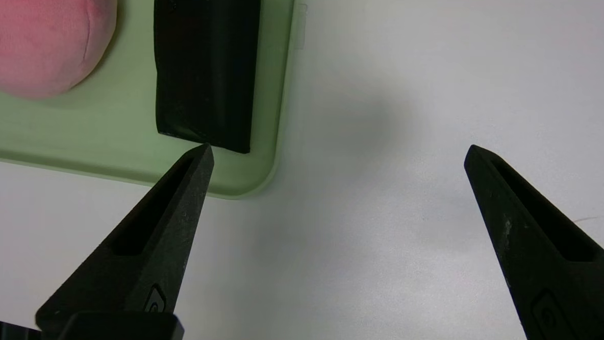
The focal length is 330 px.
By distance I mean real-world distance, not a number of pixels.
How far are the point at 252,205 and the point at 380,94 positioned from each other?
119 millimetres

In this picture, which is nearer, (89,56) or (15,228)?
(89,56)

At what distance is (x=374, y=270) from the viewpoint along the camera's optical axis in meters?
0.230

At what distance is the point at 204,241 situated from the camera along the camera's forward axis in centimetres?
25.1

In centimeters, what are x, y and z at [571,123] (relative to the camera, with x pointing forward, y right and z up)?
(20.3, 17.0, 2.9)

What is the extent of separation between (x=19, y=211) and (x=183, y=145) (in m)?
0.161

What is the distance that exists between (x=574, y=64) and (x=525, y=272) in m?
0.190

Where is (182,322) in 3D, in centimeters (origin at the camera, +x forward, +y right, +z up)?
(25.9, -9.3, -12.0)

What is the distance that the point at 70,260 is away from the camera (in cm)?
27.3

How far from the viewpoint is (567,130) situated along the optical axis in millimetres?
203

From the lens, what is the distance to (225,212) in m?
0.247

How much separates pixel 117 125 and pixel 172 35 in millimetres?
91

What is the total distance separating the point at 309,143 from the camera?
0.232 meters

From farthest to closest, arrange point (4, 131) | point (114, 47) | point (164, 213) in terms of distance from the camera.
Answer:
point (4, 131), point (114, 47), point (164, 213)

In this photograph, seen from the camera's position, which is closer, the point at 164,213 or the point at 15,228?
the point at 164,213

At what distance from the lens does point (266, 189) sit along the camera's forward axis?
240 mm

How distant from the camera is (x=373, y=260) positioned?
230 mm

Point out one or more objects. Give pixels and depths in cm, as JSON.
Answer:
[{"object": "tray", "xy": [133, 148], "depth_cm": 25.4}, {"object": "case", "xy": [204, 61], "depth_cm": 20.3}]
